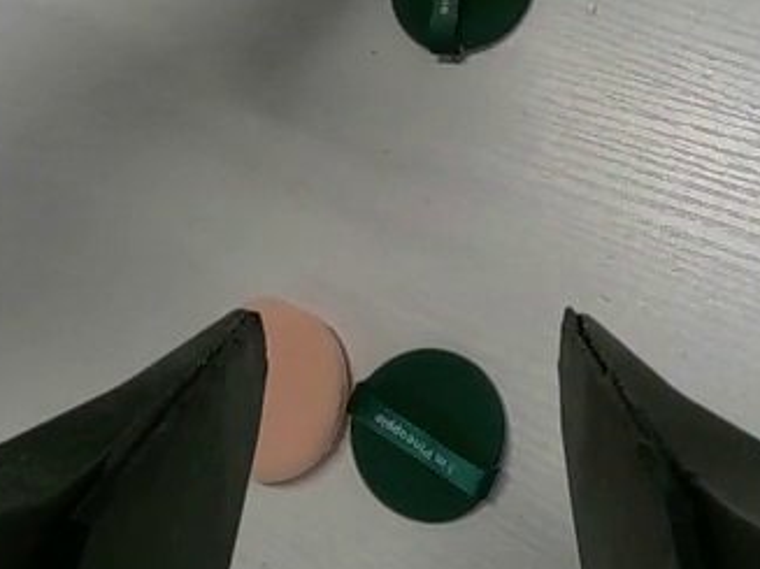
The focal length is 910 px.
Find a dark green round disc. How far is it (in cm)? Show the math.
Pixel: (426, 414)
Edge pixels: (427, 349), (427, 521)
Apparent size = 521 − 349 = 172 px
Physical size ≈ 5.2 cm
Distance from the camera = focal length × physical size / apparent size = 910 × 5.2 / 172 = 27.5 cm
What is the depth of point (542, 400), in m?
0.27
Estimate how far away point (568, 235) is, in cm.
27.8
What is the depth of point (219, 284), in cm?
32.5
